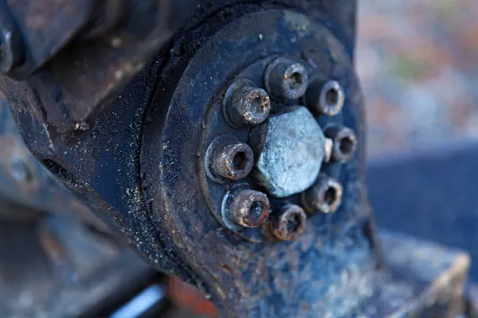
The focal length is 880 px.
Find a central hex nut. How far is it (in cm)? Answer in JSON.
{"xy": [288, 152], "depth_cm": 46.9}
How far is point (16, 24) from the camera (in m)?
0.37
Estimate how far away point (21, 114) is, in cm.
41.7
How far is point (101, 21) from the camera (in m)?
0.36
